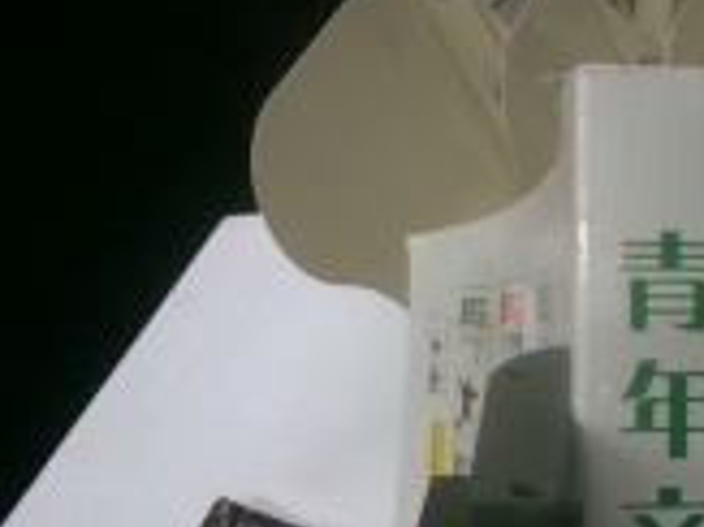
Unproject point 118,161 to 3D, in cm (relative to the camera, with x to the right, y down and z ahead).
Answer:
(-34.7, -15.2, 159.3)

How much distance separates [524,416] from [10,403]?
1437 mm

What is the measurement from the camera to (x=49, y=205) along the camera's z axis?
1503 mm

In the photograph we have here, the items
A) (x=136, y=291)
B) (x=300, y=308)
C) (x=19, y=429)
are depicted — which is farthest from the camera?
(x=136, y=291)

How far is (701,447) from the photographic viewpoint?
83mm

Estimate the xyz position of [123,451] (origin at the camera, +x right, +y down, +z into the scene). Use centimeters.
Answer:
(-13.0, 11.1, 58.4)

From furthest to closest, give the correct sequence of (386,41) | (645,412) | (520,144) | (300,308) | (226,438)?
(300,308)
(226,438)
(386,41)
(520,144)
(645,412)

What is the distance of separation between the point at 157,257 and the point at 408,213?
128.1 centimetres

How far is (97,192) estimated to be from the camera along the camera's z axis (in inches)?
61.62

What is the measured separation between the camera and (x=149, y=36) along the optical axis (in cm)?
164.3

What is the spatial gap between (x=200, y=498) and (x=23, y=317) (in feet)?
3.348

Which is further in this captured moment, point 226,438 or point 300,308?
point 300,308

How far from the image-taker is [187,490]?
0.521 metres

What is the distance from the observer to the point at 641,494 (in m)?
0.083

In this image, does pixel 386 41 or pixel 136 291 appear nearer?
pixel 386 41

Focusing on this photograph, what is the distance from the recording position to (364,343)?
1.713 feet

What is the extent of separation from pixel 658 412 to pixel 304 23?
5.357 ft

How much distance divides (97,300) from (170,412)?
3.292ft

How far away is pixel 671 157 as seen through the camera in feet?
0.286

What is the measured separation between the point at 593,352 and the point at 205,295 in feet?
1.920

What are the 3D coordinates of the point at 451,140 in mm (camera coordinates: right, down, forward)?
(45, -54, 423)

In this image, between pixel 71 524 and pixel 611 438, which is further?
pixel 71 524

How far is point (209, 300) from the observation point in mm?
654
